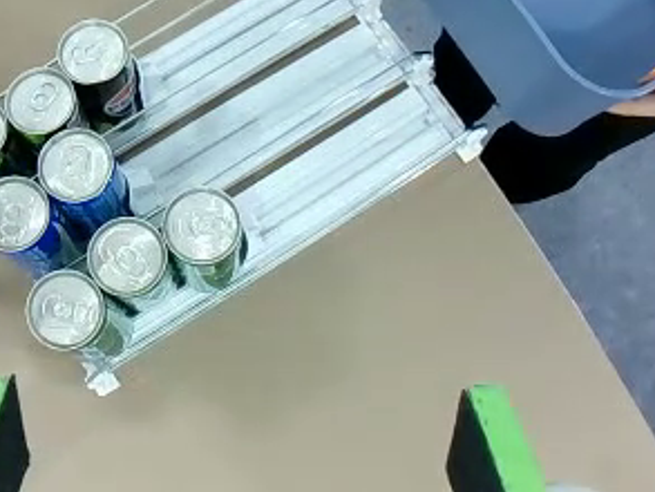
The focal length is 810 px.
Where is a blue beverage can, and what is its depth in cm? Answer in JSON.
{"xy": [81, 177], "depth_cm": 53.1}
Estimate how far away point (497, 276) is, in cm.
64.6
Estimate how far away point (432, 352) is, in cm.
63.0
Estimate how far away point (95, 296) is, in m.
0.509
